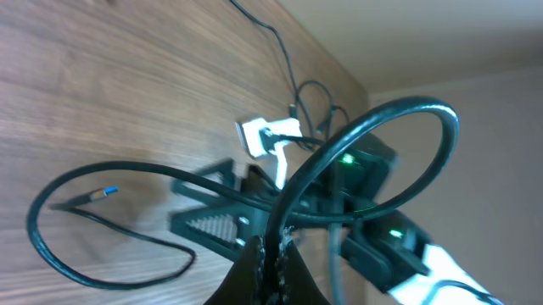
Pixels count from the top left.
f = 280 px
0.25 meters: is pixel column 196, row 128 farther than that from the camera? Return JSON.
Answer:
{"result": true}
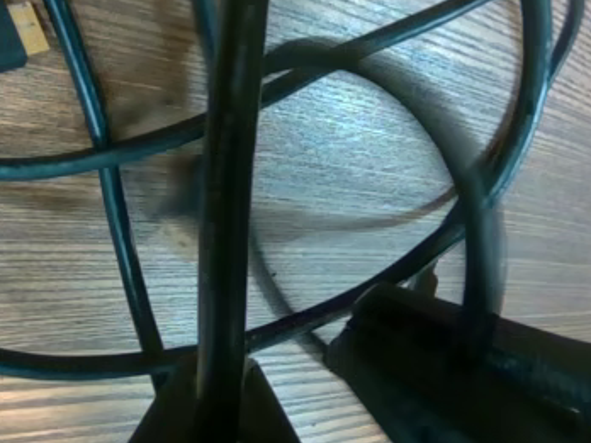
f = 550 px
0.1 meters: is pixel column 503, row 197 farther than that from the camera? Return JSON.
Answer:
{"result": true}
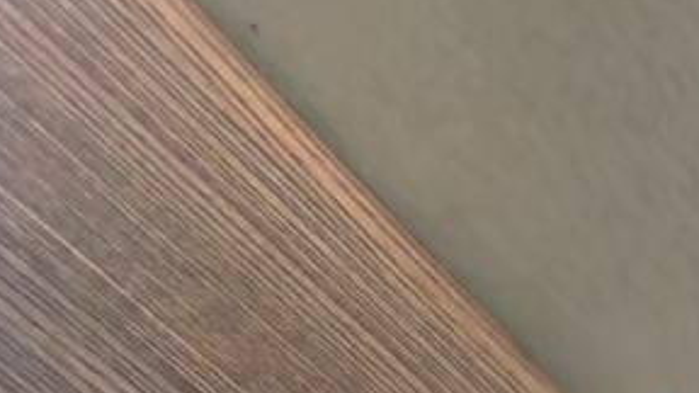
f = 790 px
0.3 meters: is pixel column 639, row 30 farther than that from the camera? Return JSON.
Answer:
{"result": false}
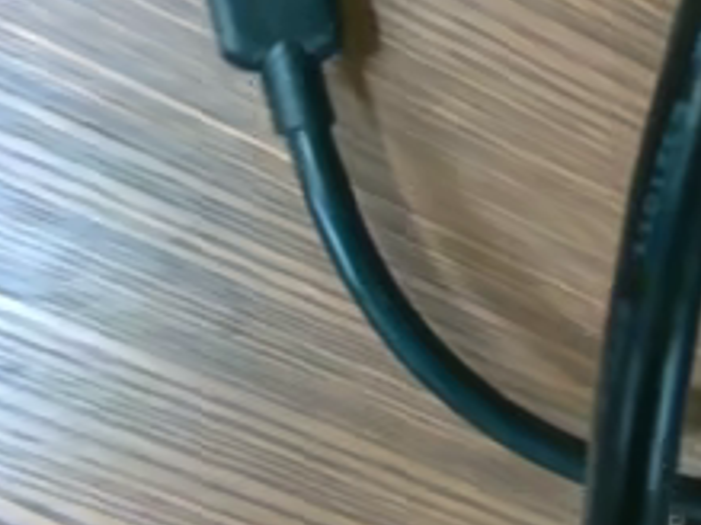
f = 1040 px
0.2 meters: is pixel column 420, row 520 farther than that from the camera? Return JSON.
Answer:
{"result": false}
